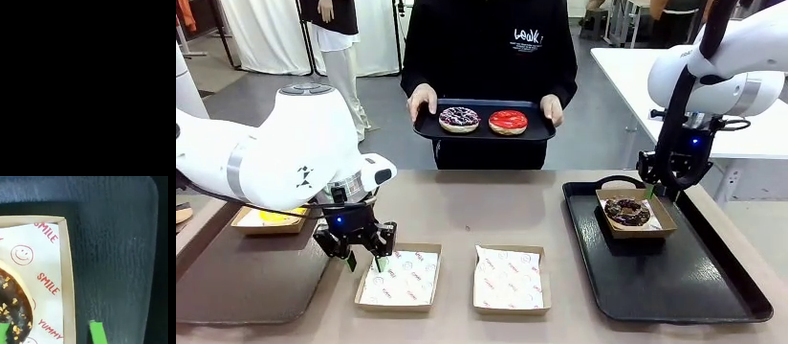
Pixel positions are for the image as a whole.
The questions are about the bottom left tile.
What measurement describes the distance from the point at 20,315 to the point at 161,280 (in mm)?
114

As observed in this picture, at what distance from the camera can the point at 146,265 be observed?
20.8cm

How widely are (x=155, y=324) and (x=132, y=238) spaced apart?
0.08 meters

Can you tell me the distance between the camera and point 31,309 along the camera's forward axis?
7.40 inches

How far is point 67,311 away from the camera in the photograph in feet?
0.67

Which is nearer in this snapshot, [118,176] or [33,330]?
[118,176]

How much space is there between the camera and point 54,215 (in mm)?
191

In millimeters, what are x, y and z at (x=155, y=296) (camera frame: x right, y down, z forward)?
(61, 31, 214)

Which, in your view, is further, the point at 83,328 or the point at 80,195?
the point at 83,328

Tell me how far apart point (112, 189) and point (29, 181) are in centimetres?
6.1

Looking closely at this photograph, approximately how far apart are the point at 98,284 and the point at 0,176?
0.376ft

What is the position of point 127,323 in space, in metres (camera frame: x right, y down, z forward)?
(0.040, 0.056, 0.226)

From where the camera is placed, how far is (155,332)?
0.725 feet

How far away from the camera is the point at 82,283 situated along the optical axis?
211 mm

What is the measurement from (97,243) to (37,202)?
54 mm

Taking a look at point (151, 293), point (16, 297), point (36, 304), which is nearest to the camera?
point (16, 297)

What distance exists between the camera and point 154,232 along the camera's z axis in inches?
7.86

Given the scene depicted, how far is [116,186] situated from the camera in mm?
186

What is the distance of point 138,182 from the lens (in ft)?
0.61

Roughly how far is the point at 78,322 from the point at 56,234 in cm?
8.5

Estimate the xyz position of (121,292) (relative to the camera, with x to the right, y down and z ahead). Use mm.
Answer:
(32, 27, 215)

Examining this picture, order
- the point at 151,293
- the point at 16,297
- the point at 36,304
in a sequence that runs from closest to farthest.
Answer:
the point at 16,297 < the point at 36,304 < the point at 151,293

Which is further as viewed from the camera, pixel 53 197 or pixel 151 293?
pixel 151 293
